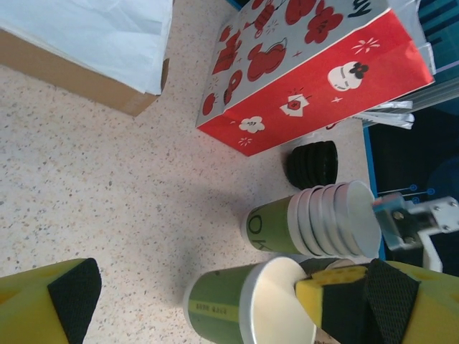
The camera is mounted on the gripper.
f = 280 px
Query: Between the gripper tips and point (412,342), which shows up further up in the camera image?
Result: The gripper tips are further up in the camera image.
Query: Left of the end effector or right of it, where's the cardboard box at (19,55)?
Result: The cardboard box at (19,55)? left.
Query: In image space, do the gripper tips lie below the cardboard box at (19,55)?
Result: Yes.
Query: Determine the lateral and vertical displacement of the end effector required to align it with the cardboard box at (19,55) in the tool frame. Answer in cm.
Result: The gripper should go 19 centimetres left and 5 centimetres up.
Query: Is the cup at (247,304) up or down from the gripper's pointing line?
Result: In the end effector's frame, pointing straight at the cup at (247,304) requires the gripper to move down.
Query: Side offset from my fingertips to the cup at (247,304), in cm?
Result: My estimate is 1 centimetre right.
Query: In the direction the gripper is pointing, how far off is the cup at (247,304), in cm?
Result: That'd be 7 centimetres.
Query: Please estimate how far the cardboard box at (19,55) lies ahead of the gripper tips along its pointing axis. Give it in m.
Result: Around 0.20 metres forward.
